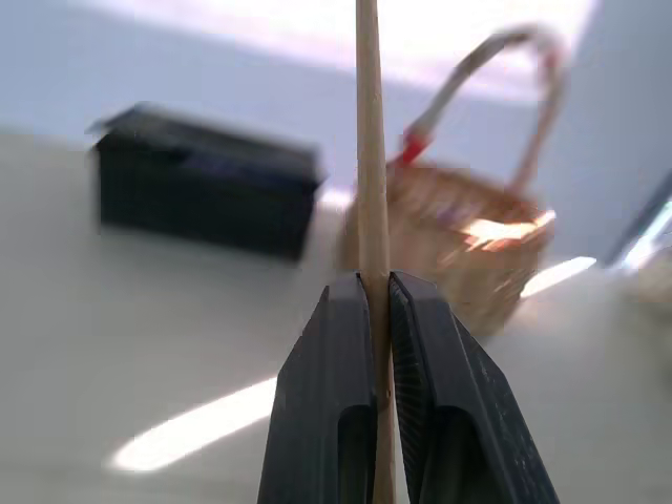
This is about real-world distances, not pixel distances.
The distance separating the spot at pixel (275,25) and the spot at pixel (447,361) is roughly 659 mm.
In camera coordinates, the spot at pixel (431,470) has a depth of 64 mm.
The distance between the lens and the spot at pixel (394,310) is 86 mm.
